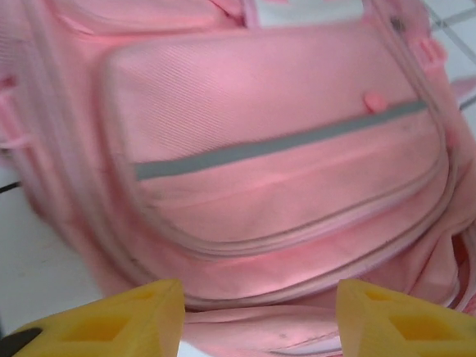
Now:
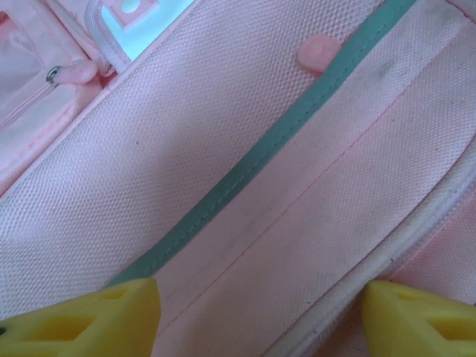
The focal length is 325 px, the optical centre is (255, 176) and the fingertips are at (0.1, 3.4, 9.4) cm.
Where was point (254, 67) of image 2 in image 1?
[337, 84]
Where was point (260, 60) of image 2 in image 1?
[344, 83]
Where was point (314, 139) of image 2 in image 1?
[367, 137]
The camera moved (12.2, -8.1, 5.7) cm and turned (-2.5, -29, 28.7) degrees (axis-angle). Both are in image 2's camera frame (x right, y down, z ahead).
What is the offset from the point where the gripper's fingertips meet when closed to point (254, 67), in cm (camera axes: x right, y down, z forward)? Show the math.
Same point in image 1: (337, 84)
Lens distortion: small
Without the rotation = (337, 84) rotated by (2.5, 29, -28.7) degrees = (468, -42)
Parallax in x = 468 - 254 = 214 px
Pixels from centre = 468 - 255 = 213 px
Depth = (focal length · move right - pixels from centre · move ahead) / parallax = (325 · 12.2 - 213 · 5.7) / 214 = (3965 - 1214.1) / 214 = 2750.9 / 214 = 12.9 cm
Right of the camera = (x - centre x) · depth / focal length = (254 - 255) · 12.9 / 325 = 0.0 cm
Down from the camera = (y - centre y) · depth / focal length = (67 - 176) · 12.9 / 325 = -4.3 cm
Offset = (right, down, depth) - fingertips = (0.0, -4.3, 12.9) - (0.1, 3.4, 9.4) = (-0.1, -7.7, 3.5) cm
Is that point where the fingertips would close? no
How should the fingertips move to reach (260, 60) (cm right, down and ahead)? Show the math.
Same point in image 1: (344, 83)
Lens distortion: small
Without the rotation = (344, 83) rotated by (2.5, 29, -28.7) degrees = (477, -50)
Parallax in x = 477 - 260 = 217 px
Pixels from centre = 477 - 255 = 222 px
Depth = (focal length · move right - pixels from centre · move ahead) / parallax = (325 · 12.2 - 222 · 5.7) / 217 = (3965 - 1265.4) / 217 = 2699.6 / 217 = 12.4 cm
Right of the camera = (x - centre x) · depth / focal length = (260 - 255) · 12.4 / 325 = 0.2 cm
Down from the camera = (y - centre y) · depth / focal length = (60 - 176) · 12.4 / 325 = -4.4 cm
Offset = (right, down, depth) - fingertips = (0.2, -4.4, 12.4) - (0.1, 3.4, 9.4) = (0.1, -7.8, 3.0) cm
Is that point where the fingertips would close? no
